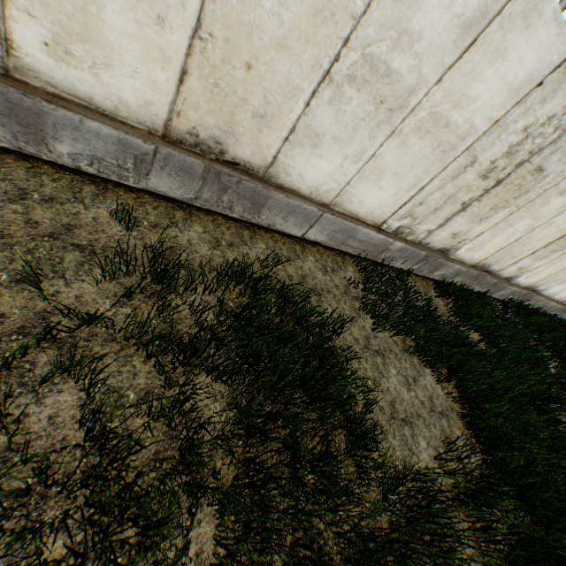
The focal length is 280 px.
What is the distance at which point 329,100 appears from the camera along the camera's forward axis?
10.0ft

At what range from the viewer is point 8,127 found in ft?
8.66

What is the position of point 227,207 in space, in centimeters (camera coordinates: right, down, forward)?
(-77, -105, 394)

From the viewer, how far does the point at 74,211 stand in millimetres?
2967

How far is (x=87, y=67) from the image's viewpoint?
2.43 meters

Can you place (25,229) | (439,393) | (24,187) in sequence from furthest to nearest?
(439,393), (24,187), (25,229)

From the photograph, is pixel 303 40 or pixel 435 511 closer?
pixel 303 40

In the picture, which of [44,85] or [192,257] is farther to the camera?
[192,257]

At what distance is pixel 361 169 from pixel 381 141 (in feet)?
1.36

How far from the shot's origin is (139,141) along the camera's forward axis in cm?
297

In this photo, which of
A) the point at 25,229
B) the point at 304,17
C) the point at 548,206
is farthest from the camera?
the point at 548,206

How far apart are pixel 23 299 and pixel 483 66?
5.03 meters

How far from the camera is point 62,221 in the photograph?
112 inches

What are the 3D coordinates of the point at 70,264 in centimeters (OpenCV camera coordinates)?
(-199, -17, 264)

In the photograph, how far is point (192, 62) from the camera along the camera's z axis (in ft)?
8.35

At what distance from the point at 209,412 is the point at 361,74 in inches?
144

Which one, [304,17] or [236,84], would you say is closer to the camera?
[304,17]

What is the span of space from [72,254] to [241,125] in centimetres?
216

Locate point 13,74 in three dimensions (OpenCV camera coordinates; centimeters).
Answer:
(-226, -174, 237)

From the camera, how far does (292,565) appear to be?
228cm

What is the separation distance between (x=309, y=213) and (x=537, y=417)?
244 inches

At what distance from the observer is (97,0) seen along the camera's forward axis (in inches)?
83.5

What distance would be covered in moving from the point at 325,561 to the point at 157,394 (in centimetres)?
188
